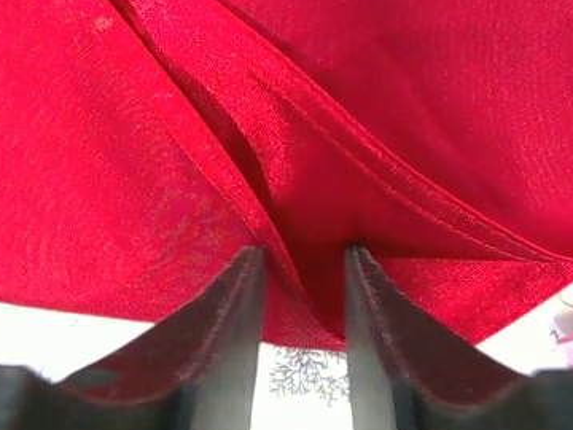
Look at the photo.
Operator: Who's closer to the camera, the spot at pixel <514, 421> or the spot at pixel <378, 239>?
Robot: The spot at pixel <514, 421>.
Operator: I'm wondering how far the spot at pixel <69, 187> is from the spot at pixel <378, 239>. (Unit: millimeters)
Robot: 81mm.
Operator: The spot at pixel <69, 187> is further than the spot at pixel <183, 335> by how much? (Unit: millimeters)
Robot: 73mm.
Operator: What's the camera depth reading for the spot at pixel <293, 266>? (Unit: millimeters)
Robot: 160mm.
